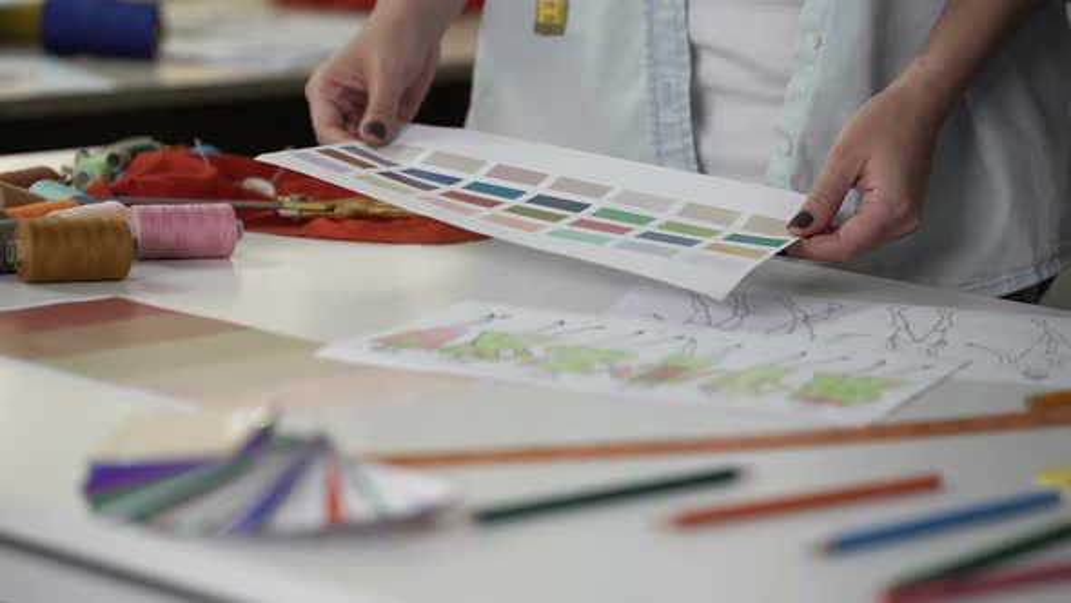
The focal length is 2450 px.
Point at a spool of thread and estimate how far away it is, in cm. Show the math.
Position in the image: (73, 249)
Edge pixels: (17, 251), (133, 249)
Apparent span = sqrt((133 - 17)^2 + (251 - 249)^2) = 116 px
Physical span: about 6.6 cm
Depth = focal length * physical span / apparent span = 2450 * 6.6 / 116 = 139.4 cm
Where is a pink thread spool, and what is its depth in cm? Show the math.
Position in the image: (184, 231)
Edge pixels: (131, 227), (240, 231)
Apparent span = sqrt((240 - 131)^2 + (231 - 227)^2) = 109 px
Physical span: about 6.6 cm
Depth = focal length * physical span / apparent span = 2450 * 6.6 / 109 = 148.3 cm
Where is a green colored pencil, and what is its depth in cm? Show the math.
Position in the image: (603, 494)
Edge pixels: (472, 516), (739, 473)
Apparent span = sqrt((739 - 472)^2 + (516 - 473)^2) = 270 px
Physical span: about 11.5 cm
Depth = focal length * physical span / apparent span = 2450 * 11.5 / 270 = 104.4 cm
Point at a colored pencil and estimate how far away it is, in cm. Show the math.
Position in the image: (808, 500)
Edge pixels: (670, 520), (939, 480)
Apparent span = sqrt((939 - 670)^2 + (520 - 480)^2) = 272 px
Physical span: about 11.7 cm
Depth = focal length * physical span / apparent span = 2450 * 11.7 / 272 = 105.4 cm
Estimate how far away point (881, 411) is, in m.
1.192
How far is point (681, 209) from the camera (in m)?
1.499
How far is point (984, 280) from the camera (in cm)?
163.6
